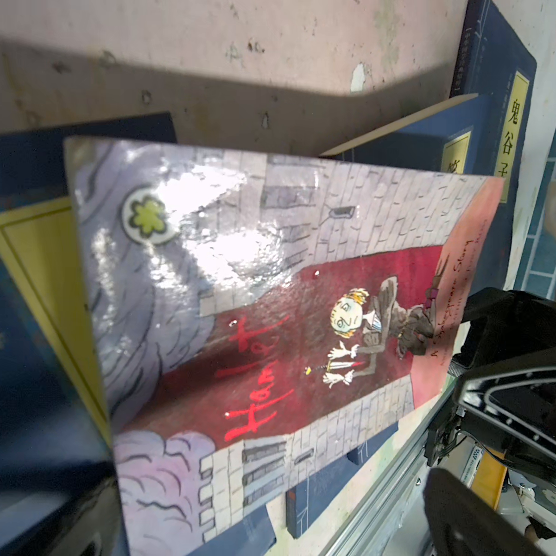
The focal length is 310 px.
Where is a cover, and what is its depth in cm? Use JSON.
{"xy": [275, 273], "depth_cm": 9.5}
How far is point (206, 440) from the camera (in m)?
0.098
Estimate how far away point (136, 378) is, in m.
0.078
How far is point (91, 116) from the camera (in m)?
0.074
